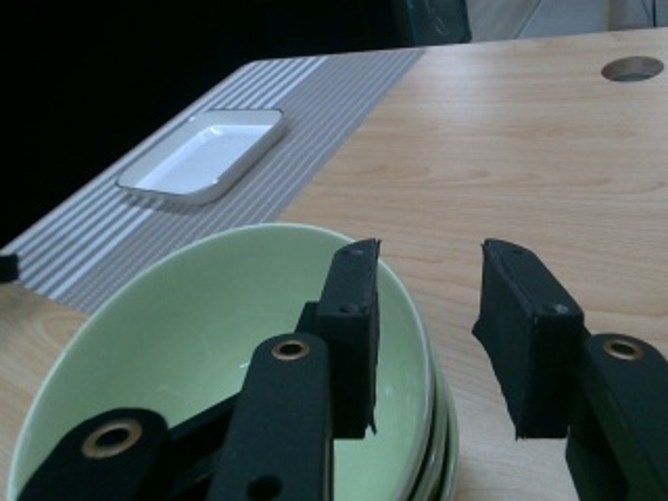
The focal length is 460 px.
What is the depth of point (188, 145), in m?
0.530
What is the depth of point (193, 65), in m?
1.291
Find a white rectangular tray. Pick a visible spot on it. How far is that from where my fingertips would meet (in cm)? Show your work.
Where the fingertips would meet: at (429, 276), depth ≈ 11.2 cm
White rectangular tray: at (203, 155), depth ≈ 50.0 cm
Ahead = object depth - fingertip depth = 50.0 - 11.2 = 38.8 cm
Right of the fingertips ≈ -21.9 cm
Down from the fingertips ≈ -11.1 cm
Distance = √(ahead² + right² + down²) = √(38.8² + (-21.9)² + (-11.1)²) = 45.9 cm
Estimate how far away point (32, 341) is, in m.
0.347
